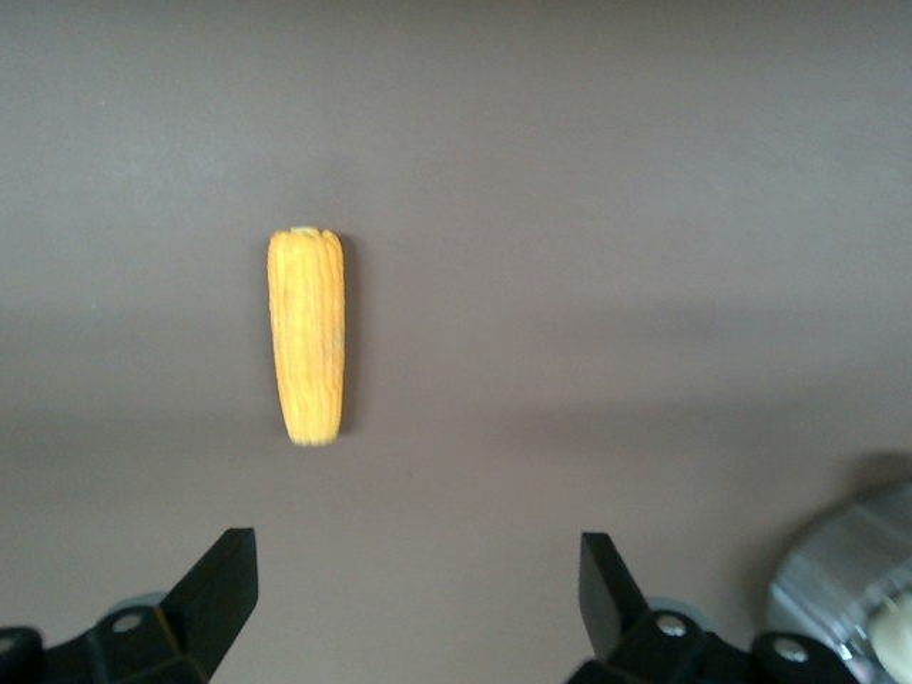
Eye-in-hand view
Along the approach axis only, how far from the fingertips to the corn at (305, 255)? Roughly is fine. 0.22 m
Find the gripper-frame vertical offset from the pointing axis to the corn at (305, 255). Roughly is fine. Up by 0.09 m
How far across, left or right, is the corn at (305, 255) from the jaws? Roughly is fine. Left by 0.09 m
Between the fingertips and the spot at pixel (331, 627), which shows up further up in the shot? The fingertips
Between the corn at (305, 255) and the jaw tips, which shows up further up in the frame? The corn at (305, 255)
